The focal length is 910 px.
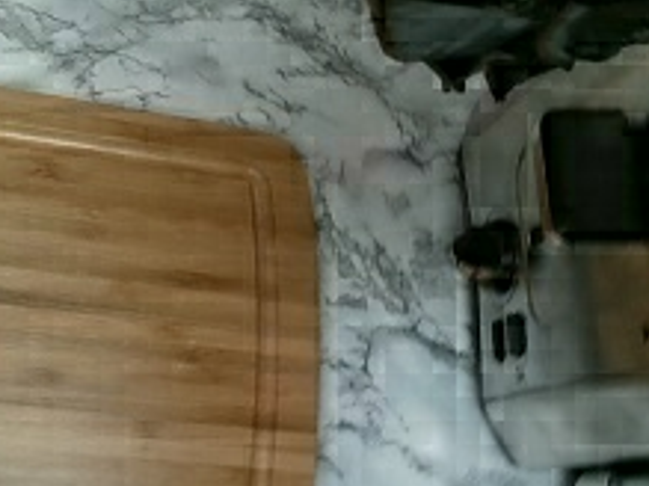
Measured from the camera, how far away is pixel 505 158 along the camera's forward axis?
35.6 centimetres

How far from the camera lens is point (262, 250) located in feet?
1.222

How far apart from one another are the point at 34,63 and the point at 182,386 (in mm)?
154

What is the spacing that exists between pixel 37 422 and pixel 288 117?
169 millimetres

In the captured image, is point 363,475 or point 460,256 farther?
point 363,475

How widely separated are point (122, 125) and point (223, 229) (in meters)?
0.059

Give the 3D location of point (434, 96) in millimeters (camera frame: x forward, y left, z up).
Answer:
(429, -51, 69)

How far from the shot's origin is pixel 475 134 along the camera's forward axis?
384 mm

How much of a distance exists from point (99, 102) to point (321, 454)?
17.1cm

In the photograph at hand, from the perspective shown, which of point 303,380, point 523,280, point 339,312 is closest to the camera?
point 523,280

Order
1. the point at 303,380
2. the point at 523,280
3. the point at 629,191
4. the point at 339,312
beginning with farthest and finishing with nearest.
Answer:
the point at 339,312 → the point at 303,380 → the point at 523,280 → the point at 629,191

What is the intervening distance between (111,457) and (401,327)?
134 mm

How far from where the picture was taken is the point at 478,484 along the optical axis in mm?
387

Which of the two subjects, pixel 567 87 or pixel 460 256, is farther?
pixel 460 256

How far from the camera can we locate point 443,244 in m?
0.412

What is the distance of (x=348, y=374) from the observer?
0.387 m

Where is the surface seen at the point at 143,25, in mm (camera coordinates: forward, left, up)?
(407, 80, 97)

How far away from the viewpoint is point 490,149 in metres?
0.368

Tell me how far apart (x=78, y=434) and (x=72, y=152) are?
0.111m

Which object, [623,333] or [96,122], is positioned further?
[96,122]

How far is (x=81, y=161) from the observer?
365mm

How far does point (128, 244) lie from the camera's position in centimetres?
36.1

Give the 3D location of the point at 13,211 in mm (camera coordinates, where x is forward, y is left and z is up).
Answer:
(354, 121, 12)
